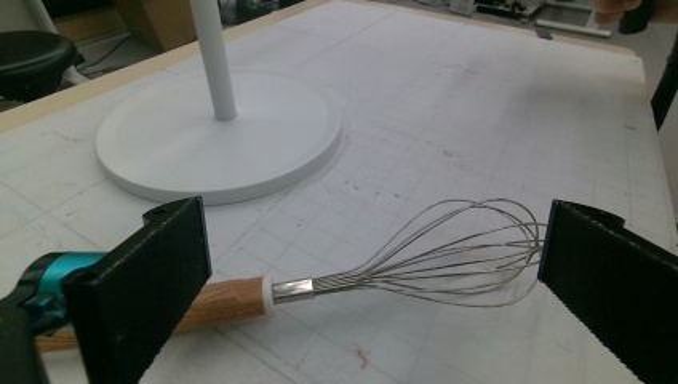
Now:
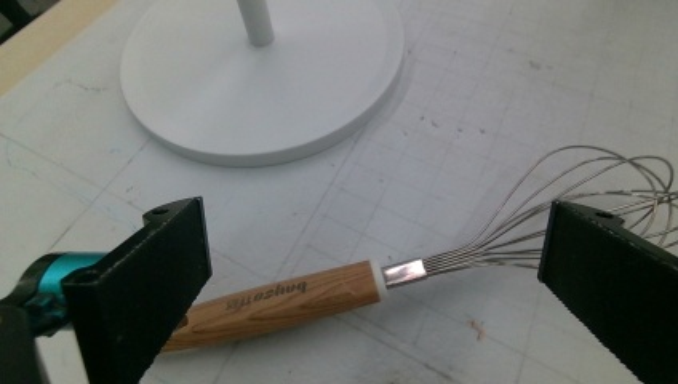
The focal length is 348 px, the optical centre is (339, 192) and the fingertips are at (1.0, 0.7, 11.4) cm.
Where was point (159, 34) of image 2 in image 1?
[144, 106]
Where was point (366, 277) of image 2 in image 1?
[255, 286]
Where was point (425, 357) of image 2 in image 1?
[305, 382]
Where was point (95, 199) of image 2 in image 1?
[33, 218]
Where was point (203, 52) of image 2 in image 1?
[176, 120]
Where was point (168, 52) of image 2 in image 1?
[147, 118]
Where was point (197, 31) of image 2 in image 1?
[176, 107]
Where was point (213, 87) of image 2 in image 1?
[175, 144]
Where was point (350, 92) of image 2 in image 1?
[288, 156]
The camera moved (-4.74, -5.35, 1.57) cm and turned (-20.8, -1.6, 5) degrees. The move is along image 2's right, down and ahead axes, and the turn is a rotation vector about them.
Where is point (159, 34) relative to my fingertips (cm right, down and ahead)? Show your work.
Same point in image 1: (144, 106)
Lens distortion: small
With the camera's turn undone = (144, 106) rotated by (20.8, 1.6, -5) degrees = (112, -24)
Shift in y = -24 - 34 = -58 px
Pixels from centre = -24 - 192 = -216 px
Depth = (focal length * move down - pixels from centre * move ahead) / shift = (348 * (-5.35) - (-216) * 1.57) / (-58) = (-1861.8 - (-339.12)) / (-58) = -1522.68 / (-58) = 26.3 cm
Right of the camera: about -13.8 cm
Down from the camera: about -12.0 cm
Offset = (right, down, depth) - fingertips = (-13.8, -12.0, 26.3) - (1.0, 0.7, 11.4) = (-14.8, -12.7, 14.9) cm
Between the fingers? no
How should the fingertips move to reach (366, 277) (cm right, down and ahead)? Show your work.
Same point in image 1: (255, 286)
Lens distortion: small
With the camera's turn undone = (255, 286) rotated by (20.8, 1.6, -5) degrees = (271, 164)
Shift in y = 164 - 277 = -113 px
Pixels from centre = 164 - 192 = -28 px
Depth = (focal length * move down - pixels from centre * move ahead) / shift = (348 * (-5.35) - (-28) * 1.57) / (-113) = (-1861.8 - (-43.96)) / (-113) = -1817.84 / (-113) = 16.1 cm
Right of the camera = (x - centre x) * depth / focal length = (366 - 339) * 16.1 / 348 = 1.2 cm
Down from the camera = (y - centre y) * depth / focal length = (277 - 192) * 16.1 / 348 = 3.9 cm
Offset = (right, down, depth) - fingertips = (1.2, 3.9, 16.1) - (1.0, 0.7, 11.4) = (0.2, 3.2, 4.7) cm
Between the fingers? no
